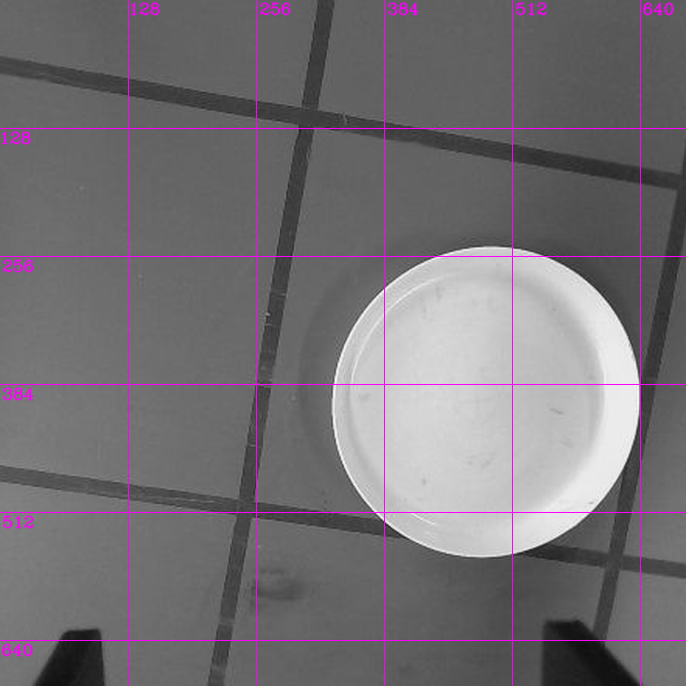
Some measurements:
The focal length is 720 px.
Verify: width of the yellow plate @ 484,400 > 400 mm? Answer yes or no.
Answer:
no
